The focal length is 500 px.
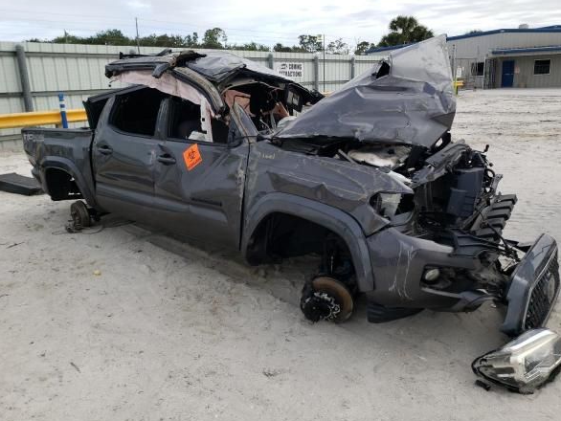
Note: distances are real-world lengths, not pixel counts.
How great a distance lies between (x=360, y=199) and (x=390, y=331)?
110cm

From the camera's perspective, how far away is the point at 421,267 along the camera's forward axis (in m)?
3.02

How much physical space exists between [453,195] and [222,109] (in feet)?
6.45

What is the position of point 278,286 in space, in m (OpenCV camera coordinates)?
(-0.02, 0.67, 4.36)

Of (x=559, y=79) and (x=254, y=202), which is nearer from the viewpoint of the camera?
(x=254, y=202)

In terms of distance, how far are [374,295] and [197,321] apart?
143 cm

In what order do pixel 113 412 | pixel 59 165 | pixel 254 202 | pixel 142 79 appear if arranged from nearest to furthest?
pixel 113 412 → pixel 254 202 → pixel 142 79 → pixel 59 165

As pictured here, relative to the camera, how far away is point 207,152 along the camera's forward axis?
413cm

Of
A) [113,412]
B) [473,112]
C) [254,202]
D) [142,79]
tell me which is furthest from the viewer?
[473,112]

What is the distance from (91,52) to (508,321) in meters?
14.1

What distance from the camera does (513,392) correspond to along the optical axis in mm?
2892

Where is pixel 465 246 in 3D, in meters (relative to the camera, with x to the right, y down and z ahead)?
(1.20, 0.23, 3.21)

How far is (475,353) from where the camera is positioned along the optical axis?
3300 mm

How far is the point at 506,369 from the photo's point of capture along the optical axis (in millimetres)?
2830

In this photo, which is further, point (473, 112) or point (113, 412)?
point (473, 112)

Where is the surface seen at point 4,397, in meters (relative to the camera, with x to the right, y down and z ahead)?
(-1.62, 1.10, 2.95)

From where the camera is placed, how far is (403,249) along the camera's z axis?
302 cm

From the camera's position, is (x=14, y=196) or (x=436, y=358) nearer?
(x=436, y=358)

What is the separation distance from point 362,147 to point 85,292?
2.66 meters

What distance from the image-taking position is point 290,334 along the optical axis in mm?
3606

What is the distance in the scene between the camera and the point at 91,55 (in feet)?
47.0

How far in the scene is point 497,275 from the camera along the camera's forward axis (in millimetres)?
3477

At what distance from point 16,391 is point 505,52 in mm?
43792
